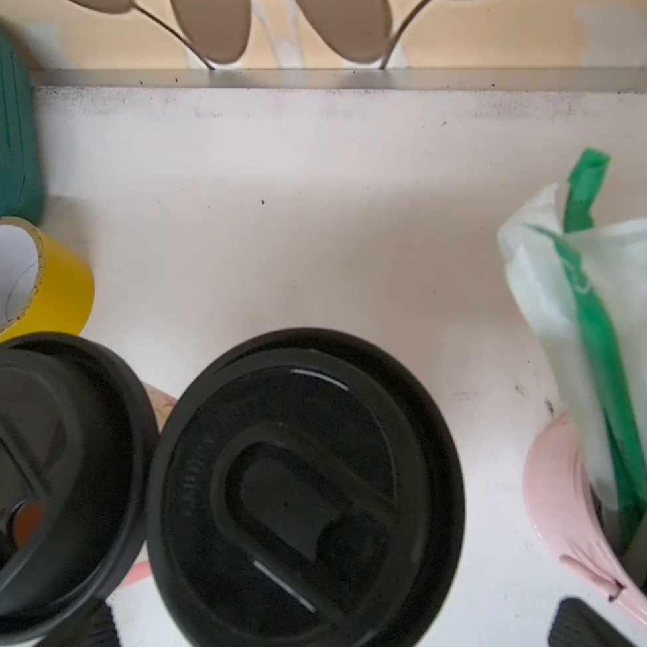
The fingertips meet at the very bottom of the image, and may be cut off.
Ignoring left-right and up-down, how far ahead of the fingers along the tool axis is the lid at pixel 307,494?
roughly 2.4 centimetres
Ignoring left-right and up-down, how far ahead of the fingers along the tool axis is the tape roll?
roughly 23.4 centimetres
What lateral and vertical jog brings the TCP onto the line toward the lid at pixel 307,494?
left by 0.6 centimetres; up by 1.4 centimetres
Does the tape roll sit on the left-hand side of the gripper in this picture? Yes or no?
yes
